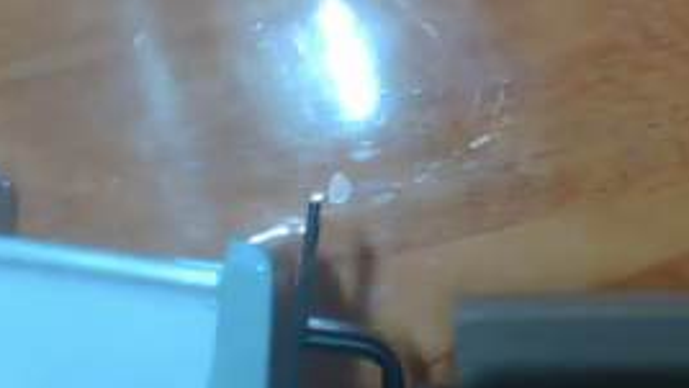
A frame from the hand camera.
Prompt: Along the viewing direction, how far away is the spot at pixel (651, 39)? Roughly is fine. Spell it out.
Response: Forty-five centimetres

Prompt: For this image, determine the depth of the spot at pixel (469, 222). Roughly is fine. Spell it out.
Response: Forty-five centimetres

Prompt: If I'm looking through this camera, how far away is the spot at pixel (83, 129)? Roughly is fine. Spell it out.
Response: Forty-six centimetres

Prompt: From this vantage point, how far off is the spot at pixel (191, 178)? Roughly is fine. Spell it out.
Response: Forty-six centimetres

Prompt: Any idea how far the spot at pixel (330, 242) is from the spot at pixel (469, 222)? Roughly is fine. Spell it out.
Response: Five centimetres

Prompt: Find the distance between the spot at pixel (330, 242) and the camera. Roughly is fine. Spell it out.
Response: Forty-six centimetres

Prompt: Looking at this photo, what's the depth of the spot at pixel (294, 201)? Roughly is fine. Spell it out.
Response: Forty-six centimetres

